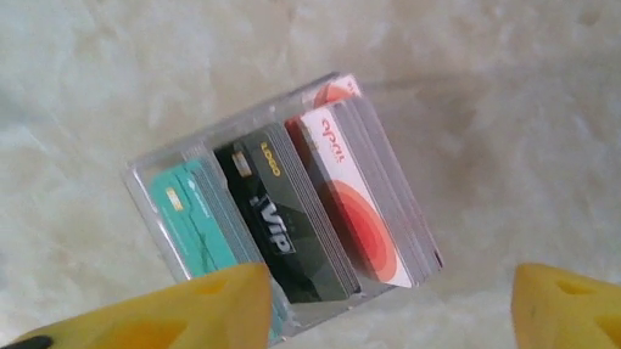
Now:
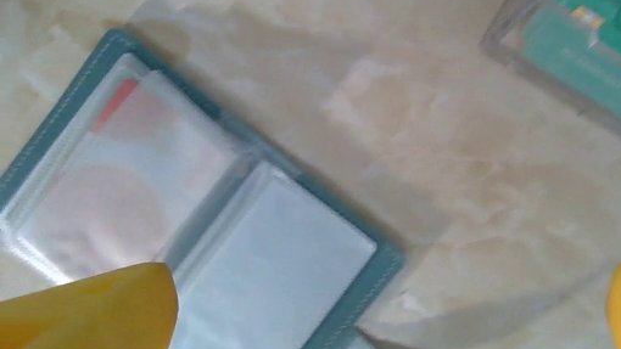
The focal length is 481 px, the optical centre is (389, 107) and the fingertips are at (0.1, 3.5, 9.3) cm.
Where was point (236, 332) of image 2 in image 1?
out of view
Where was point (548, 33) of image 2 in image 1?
[155, 191]
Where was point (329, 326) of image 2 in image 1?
out of view
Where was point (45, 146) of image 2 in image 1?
out of view
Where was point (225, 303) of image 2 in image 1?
out of view
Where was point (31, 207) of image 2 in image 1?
out of view
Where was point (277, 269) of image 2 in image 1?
out of view
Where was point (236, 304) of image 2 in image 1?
out of view
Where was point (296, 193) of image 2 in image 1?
out of view
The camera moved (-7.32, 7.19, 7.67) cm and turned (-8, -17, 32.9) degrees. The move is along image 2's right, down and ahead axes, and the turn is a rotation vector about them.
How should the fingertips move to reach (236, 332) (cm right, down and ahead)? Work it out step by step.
In image 1: out of view, so can't triangulate
Depth by eye ≈ 20.3 cm
Right of the camera = (x - centre x) * depth / focal length = (236 - 389) * 20.3 / 481 = -6.5 cm
Down from the camera = (y - centre y) * depth / focal length = (332 - 107) * 20.3 / 481 = 9.5 cm
From the fingertips = (right, down, depth) - fingertips = (-6.5, 9.5, 20.3) - (0.1, 3.5, 9.3) = (-6.6, 6.0, 11.0) cm
Between the fingers? no
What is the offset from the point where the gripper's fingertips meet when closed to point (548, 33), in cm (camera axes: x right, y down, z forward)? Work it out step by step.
In image 1: (155, 191)
Lens distortion: small
Without the rotation = (155, 191) rotated by (8, 17, -32.9) degrees = (365, 186)
Parallax in x = 365 - 548 = -183 px
Pixels from centre = 365 - 389 = -24 px
Depth = (focal length * move right - pixels from centre * move ahead) / parallax = (481 * (-7.32) - (-24) * 7.67) / (-183) = (-3520.92 - (-184.08)) / (-183) = -3336.84 / (-183) = 18.2 cm
Right of the camera = (x - centre x) * depth / focal length = (548 - 389) * 18.2 / 481 = 6.0 cm
Down from the camera = (y - centre y) * depth / focal length = (33 - 107) * 18.2 / 481 = -2.8 cm
From the fingertips = (right, down, depth) - fingertips = (6.0, -2.8, 18.2) - (0.1, 3.5, 9.3) = (5.9, -6.3, 8.9) cm
Between the fingers? no
